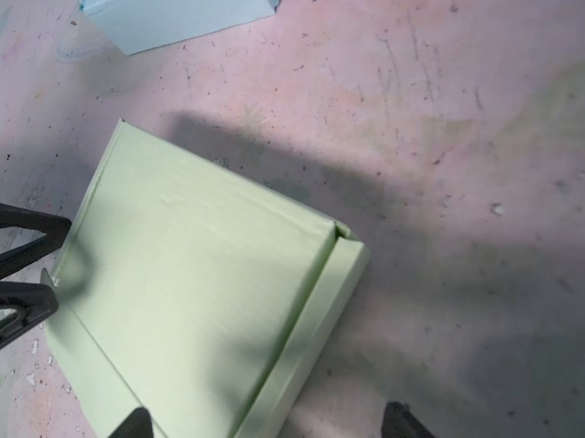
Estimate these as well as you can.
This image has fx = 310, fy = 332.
The lateral move that lines the hand up with the box @ 154,3 is 69 millimetres left.
The fingertips would come level with the box @ 154,3 after a forward move of 189 millimetres.
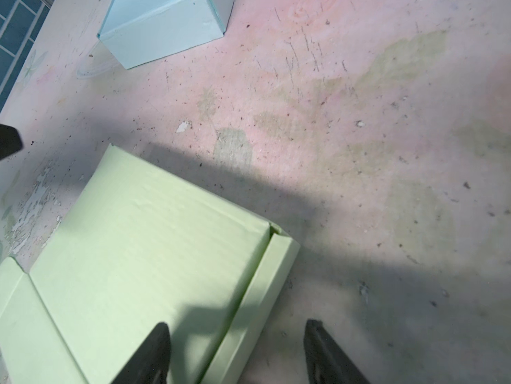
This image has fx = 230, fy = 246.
The lateral move that lines the hand up with the box @ 160,19 is 68 millimetres left.
The fingertips would come level with the box @ 160,19 after a forward move of 215 millimetres.
